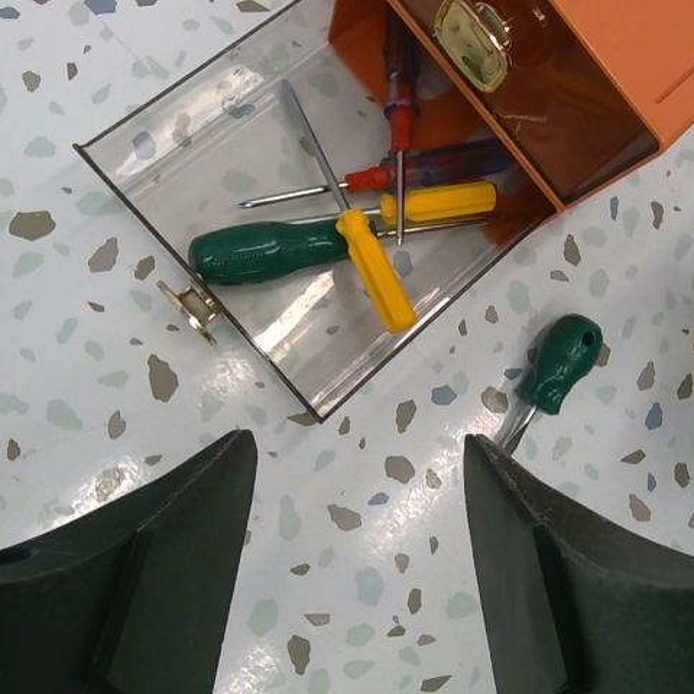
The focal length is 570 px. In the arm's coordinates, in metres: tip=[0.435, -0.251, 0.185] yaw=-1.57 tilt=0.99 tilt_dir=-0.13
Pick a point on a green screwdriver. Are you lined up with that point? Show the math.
Green screwdriver: at (571, 346)
Going straight down, the gripper lands at: (309, 436)
Error right in the picture ≈ 0.145 m
Error up in the picture ≈ 0.050 m
Picture right, in the arm's axes = (cos(yaw), sin(yaw)) = (cos(-1.57), sin(-1.57)) = (0.001, -1.000)
Picture up, in the arm's axes = (-sin(yaw), cos(yaw)) = (1.000, 0.001)
Move = error right × picture right + error up × picture up = 0.145 × (0.001, -1.000) + 0.050 × (1.000, 0.001) = (0.050, -0.145) m
Target = tip + move = (0.435, -0.251) + (0.050, -0.145) = (0.485, -0.396) m
Distance to move = √(0.050² + (-0.145)²) = 0.153 m
Lined up (within 0.02 m)? 0.153 ≥ 0.02, so no
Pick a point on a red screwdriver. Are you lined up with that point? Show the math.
Red screwdriver: at (401, 46)
Going straight down, the gripper lands at: (309, 436)
Error right in the picture ≈ 0.044 m
Error up in the picture ≈ 0.218 m
Picture right, in the arm's axes = (cos(yaw), sin(yaw)) = (cos(-1.57), sin(-1.57)) = (0.001, -1.000)
Picture up, in the arm's axes = (-sin(yaw), cos(yaw)) = (1.000, 0.001)
Move = error right × picture right + error up × picture up = 0.044 × (0.001, -1.000) + 0.218 × (1.000, 0.001) = (0.218, -0.044) m
Target = tip + move = (0.435, -0.251) + (0.218, -0.044) = (0.653, -0.295) m
Distance to move = √(0.218² + (-0.044)²) = 0.222 m
Lined up (within 0.02 m)? 0.222 ≥ 0.02, so no
